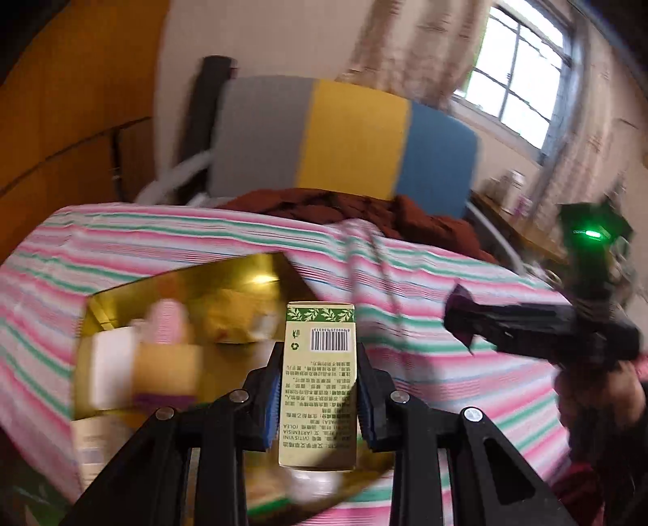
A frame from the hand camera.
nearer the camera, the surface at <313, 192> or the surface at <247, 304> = surface at <247, 304>
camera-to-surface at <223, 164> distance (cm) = 87.4
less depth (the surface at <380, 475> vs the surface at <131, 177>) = surface at <380, 475>
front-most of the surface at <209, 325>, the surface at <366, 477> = surface at <366, 477>
